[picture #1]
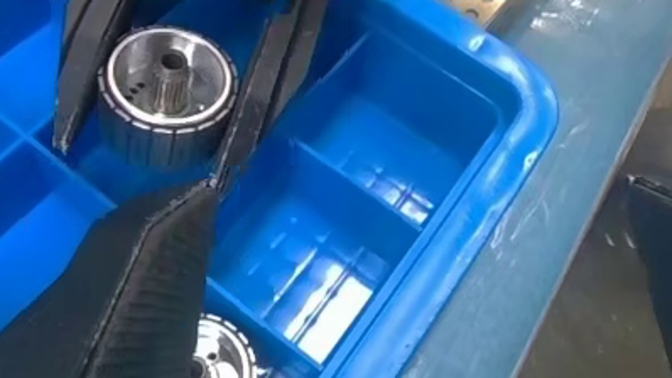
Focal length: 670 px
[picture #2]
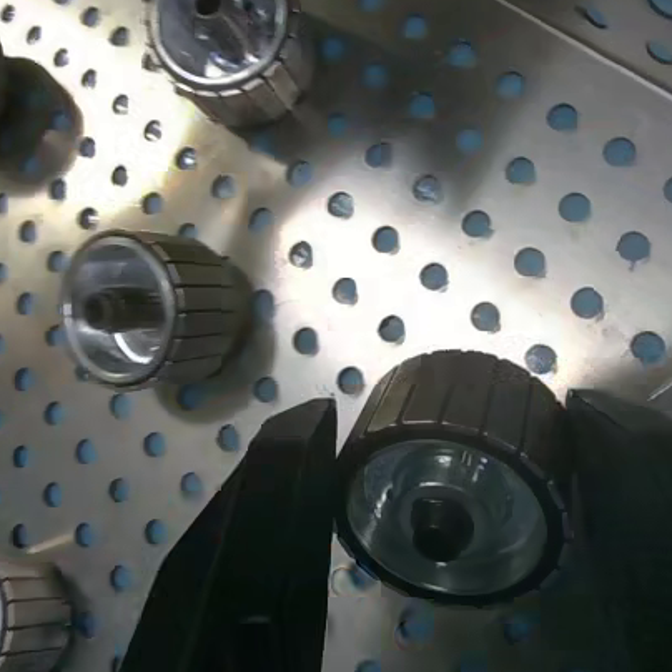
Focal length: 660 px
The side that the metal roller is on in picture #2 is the left.
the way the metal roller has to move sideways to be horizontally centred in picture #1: right.
